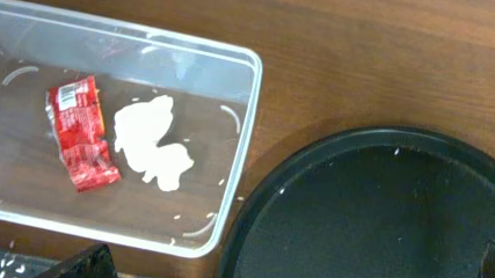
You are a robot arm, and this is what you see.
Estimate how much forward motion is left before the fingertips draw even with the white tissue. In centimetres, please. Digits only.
27
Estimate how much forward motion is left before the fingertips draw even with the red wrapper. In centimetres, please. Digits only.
27
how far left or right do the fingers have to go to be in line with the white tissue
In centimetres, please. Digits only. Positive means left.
15
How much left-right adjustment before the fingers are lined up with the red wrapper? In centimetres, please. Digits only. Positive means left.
23
